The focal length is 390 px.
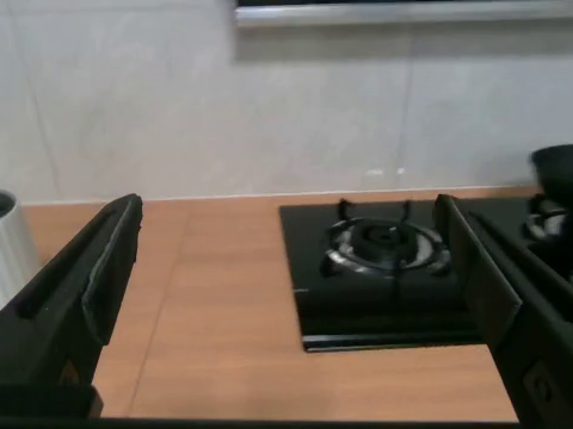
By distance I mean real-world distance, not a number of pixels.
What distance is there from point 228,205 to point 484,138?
0.585 meters

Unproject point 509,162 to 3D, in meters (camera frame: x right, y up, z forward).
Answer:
(0.509, 0.120, 0.925)

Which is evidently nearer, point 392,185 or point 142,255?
point 142,255

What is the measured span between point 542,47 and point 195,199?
77.5 cm

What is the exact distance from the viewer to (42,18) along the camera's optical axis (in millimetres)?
698

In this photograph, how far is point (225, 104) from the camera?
2.626 ft

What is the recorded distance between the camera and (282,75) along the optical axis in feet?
2.581

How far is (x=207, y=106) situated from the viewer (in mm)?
798

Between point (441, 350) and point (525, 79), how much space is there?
653 millimetres

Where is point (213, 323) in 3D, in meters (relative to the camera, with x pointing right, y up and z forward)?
(-0.097, -0.143, 0.505)

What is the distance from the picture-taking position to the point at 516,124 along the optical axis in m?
0.883

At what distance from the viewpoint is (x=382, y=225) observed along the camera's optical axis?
2.363ft

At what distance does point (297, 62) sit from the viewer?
778 mm

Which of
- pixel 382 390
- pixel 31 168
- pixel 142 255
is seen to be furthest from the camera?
pixel 31 168

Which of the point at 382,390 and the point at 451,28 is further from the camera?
the point at 451,28

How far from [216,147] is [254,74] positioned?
0.172 metres

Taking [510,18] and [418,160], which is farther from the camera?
[418,160]

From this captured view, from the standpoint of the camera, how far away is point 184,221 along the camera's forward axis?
0.754 meters

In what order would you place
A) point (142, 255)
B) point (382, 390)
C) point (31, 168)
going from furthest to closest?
point (31, 168)
point (142, 255)
point (382, 390)

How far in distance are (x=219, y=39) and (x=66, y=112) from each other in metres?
0.351

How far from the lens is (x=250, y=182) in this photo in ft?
2.898

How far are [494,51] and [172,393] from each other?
2.787ft

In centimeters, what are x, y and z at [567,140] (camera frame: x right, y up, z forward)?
(61.4, 16.4, 88.9)
